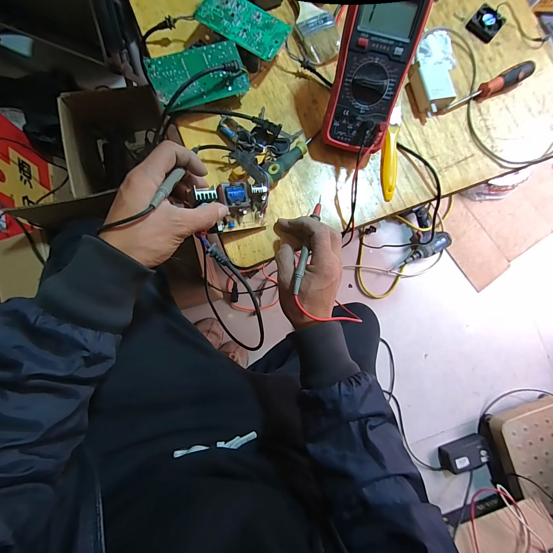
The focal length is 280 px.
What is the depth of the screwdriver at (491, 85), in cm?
44.8
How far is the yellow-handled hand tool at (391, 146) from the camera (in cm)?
41.8
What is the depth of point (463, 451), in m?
0.867
